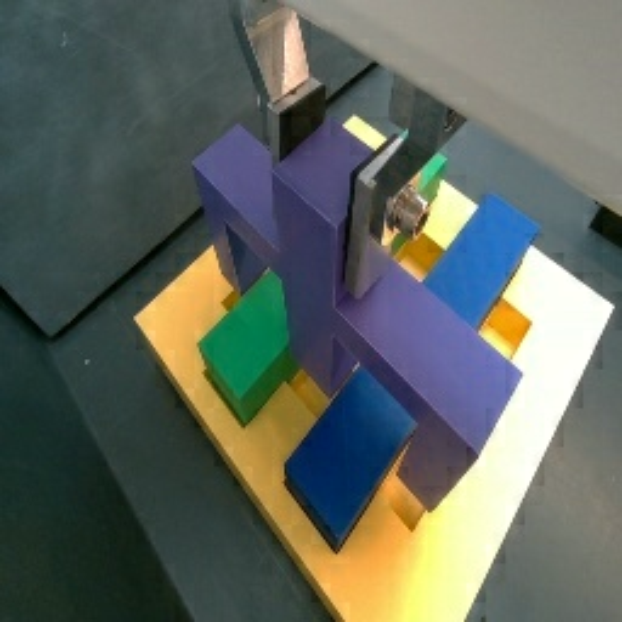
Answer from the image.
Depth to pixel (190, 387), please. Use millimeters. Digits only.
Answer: 235
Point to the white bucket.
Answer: White bucket not visible
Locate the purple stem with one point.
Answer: (365, 317)
